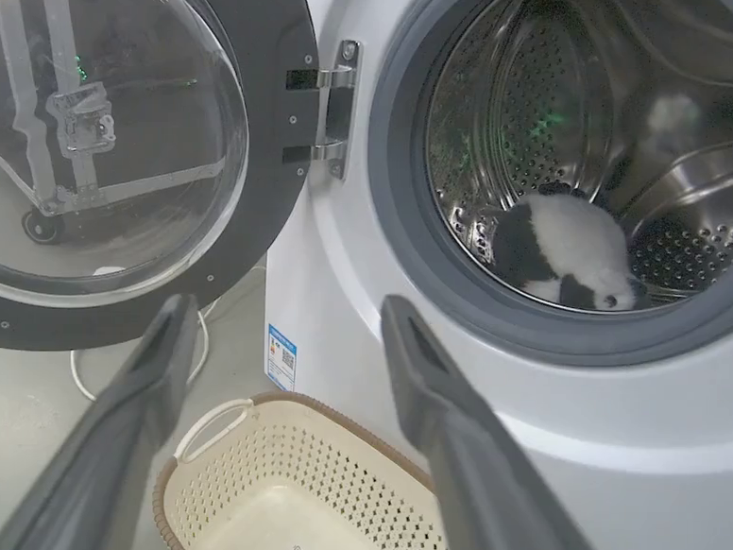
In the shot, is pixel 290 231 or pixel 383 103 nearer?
pixel 383 103

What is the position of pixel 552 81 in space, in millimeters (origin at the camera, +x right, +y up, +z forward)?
(261, 277, 719)

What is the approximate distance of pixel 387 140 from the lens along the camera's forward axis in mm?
476

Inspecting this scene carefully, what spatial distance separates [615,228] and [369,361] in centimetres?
34.4

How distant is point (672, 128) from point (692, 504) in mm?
479

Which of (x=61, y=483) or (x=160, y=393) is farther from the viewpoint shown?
(x=160, y=393)

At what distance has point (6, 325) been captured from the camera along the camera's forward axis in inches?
15.21

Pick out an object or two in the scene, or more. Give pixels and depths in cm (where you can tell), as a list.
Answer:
- washing machine door [279,30]: 40.7 cm
- white washing machine [667,512]: 37.9 cm
- cream perforated basket [326,474]: 59.7 cm
- black-and-white plush toy [567,248]: 60.3 cm
- white cable [74,370]

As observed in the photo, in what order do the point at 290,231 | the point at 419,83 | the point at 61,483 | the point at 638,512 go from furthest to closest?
1. the point at 290,231
2. the point at 419,83
3. the point at 638,512
4. the point at 61,483

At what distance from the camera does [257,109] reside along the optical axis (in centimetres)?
43.1

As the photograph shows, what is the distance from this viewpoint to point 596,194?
0.726m

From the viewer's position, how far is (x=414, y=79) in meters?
0.453

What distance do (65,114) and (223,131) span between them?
4.84 inches

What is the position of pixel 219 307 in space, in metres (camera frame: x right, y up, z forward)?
(-0.319, -0.071, 0.966)

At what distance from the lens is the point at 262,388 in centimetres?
78.1

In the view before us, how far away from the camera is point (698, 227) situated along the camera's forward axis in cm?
66.0

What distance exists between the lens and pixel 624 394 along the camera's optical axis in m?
0.395

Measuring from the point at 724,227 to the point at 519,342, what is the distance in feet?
1.233
